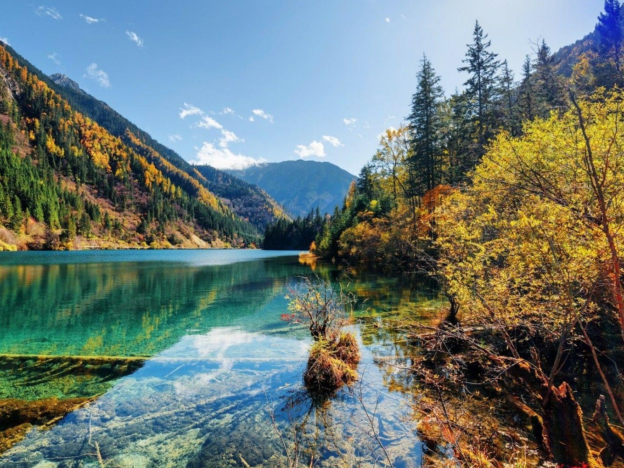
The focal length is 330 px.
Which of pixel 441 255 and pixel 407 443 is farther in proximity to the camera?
pixel 441 255

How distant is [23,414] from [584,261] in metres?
12.7

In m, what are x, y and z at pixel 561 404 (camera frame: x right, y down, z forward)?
(3.94, 2.69, 5.11)

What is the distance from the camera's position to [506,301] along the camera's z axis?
8.65 meters

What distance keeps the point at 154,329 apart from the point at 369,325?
10.7 m

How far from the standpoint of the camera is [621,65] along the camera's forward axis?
29753 millimetres

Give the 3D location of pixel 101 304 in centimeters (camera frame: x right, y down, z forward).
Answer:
(-1406, 474, 2182)

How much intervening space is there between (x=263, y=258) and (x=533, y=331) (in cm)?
7119

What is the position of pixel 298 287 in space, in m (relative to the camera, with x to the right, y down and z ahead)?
(-1.14, 4.53, 27.62)

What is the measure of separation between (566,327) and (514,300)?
4.97 metres

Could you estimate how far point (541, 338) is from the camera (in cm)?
998

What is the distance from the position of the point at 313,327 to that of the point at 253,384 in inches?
99.5

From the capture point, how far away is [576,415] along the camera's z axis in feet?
16.7

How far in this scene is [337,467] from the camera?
20.3 feet

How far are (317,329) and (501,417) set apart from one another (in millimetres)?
5475

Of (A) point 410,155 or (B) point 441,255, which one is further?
(A) point 410,155

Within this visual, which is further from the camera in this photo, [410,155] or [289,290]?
[410,155]

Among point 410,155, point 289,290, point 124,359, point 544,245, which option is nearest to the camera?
point 544,245

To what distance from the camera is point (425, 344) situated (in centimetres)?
1221

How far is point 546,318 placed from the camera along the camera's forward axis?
7.79m

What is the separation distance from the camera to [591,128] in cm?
1082

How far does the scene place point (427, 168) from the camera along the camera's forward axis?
33.4 m

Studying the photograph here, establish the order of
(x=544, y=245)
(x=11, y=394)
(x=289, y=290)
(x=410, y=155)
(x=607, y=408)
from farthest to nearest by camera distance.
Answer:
(x=410, y=155), (x=289, y=290), (x=11, y=394), (x=607, y=408), (x=544, y=245)
